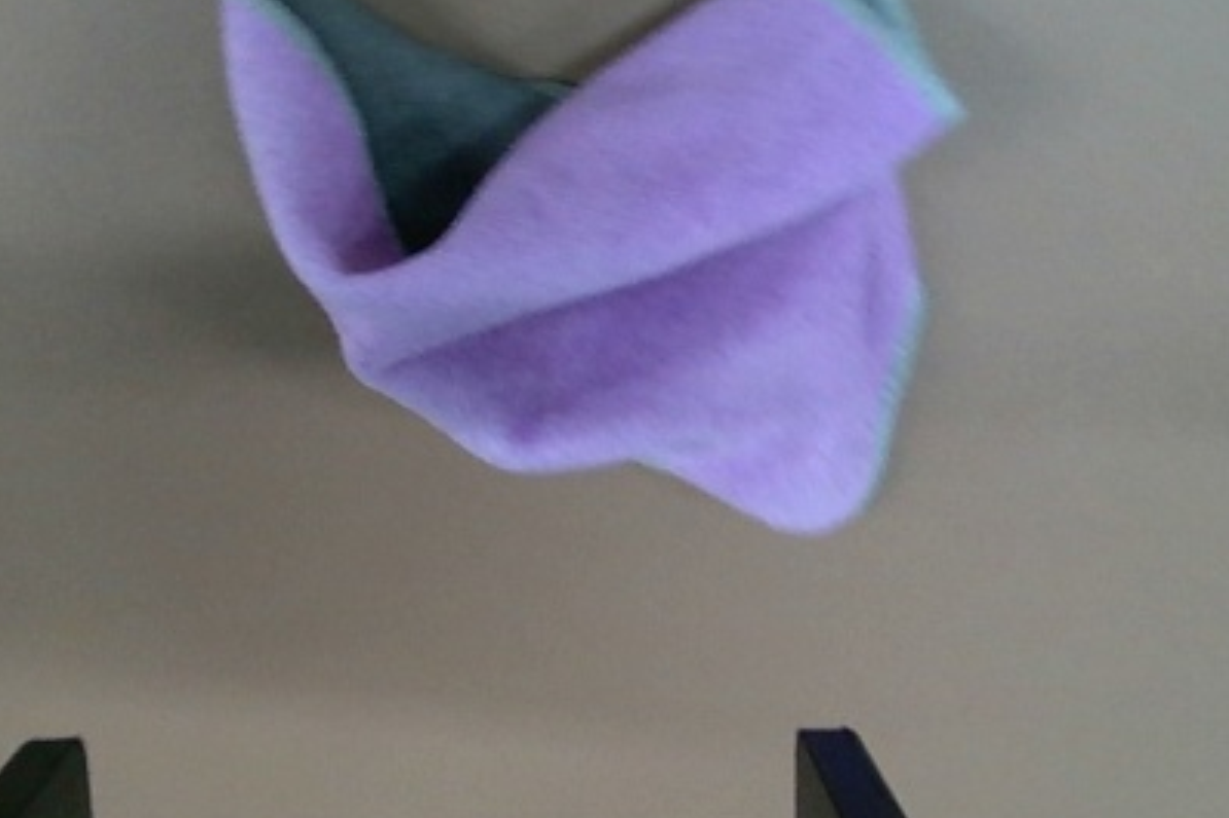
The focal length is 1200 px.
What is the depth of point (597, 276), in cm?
24.9
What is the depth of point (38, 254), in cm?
32.1
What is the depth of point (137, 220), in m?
0.314
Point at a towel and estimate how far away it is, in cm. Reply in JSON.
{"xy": [650, 260], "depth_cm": 25.0}
